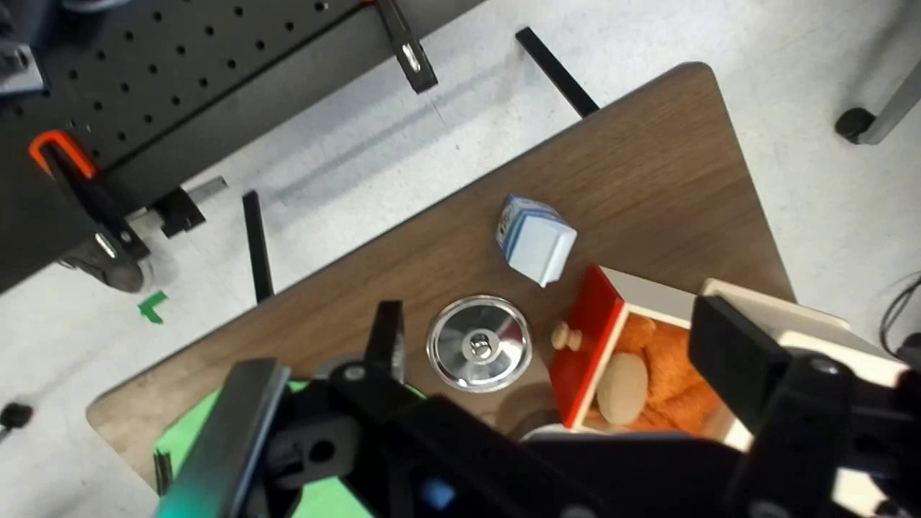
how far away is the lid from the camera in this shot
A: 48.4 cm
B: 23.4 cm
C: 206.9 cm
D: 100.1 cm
A
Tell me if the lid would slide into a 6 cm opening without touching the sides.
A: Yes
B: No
B
